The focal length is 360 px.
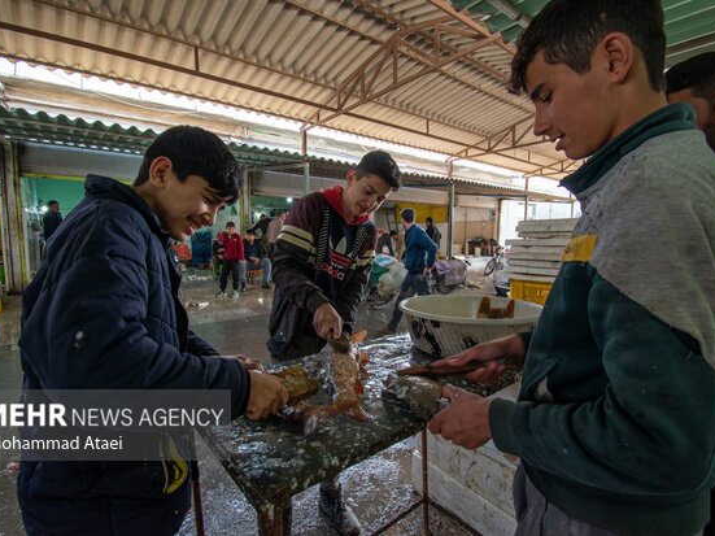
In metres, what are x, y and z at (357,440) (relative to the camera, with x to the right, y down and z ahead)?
(0.00, 0.55, 1.15)

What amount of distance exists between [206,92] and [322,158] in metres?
2.91

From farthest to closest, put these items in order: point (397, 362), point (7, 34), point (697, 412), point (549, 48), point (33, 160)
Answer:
point (33, 160)
point (7, 34)
point (397, 362)
point (549, 48)
point (697, 412)

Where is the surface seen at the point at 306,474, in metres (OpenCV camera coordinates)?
(-0.14, 0.56, 0.99)

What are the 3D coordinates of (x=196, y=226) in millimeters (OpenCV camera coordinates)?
(-608, -156, 1348)

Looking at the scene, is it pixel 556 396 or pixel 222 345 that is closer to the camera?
pixel 556 396

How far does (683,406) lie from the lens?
0.60m

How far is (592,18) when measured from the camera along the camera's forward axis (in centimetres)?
79

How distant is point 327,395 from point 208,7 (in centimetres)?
585

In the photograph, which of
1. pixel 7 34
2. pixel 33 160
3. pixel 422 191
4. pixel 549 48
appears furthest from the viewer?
pixel 422 191

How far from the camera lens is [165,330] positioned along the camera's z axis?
111 cm

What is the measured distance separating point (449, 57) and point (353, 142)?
6.88m

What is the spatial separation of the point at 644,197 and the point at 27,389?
64.0 inches

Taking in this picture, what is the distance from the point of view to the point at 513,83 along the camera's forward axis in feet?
3.37

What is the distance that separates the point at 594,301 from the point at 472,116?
10.5 meters

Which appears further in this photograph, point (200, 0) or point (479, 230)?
point (479, 230)

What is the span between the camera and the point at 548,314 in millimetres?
873

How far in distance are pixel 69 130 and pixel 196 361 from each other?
7766mm

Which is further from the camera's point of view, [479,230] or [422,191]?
[479,230]

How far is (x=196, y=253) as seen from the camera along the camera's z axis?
509 inches

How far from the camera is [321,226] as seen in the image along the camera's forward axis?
7.68 ft

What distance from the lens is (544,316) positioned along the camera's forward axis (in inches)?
35.3

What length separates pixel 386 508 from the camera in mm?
2400
